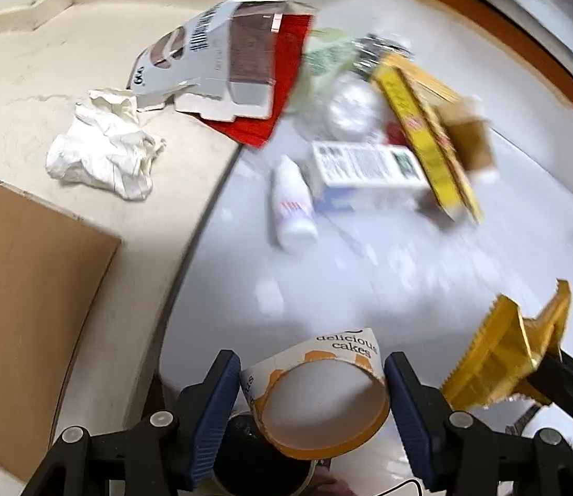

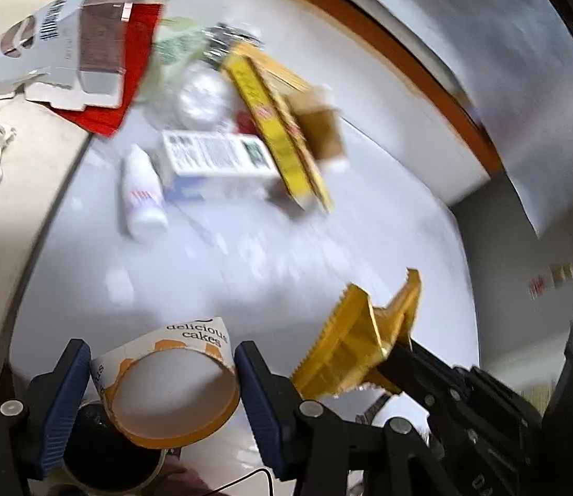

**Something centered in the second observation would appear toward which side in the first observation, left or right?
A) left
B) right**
B

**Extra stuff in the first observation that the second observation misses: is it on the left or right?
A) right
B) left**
B

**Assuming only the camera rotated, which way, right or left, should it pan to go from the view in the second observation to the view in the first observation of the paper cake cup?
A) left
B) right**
A

